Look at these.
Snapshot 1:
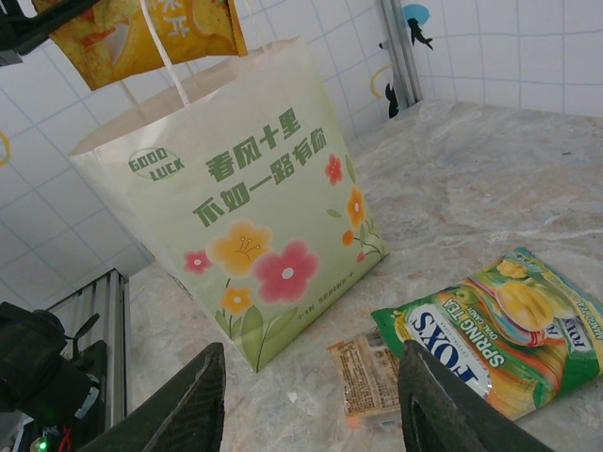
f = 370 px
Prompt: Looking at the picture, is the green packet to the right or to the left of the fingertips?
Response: Right

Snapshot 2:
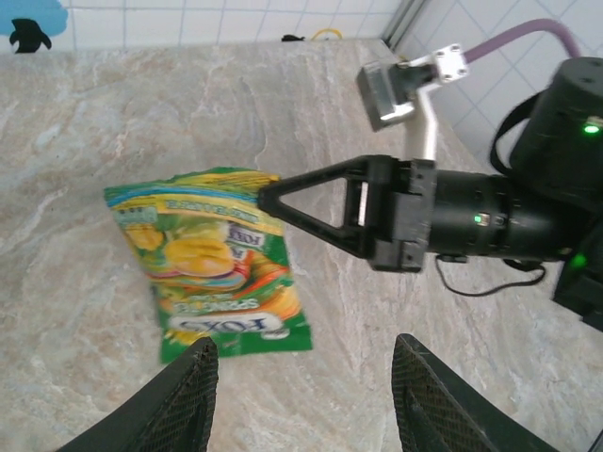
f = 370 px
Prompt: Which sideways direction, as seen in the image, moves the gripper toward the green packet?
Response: Left

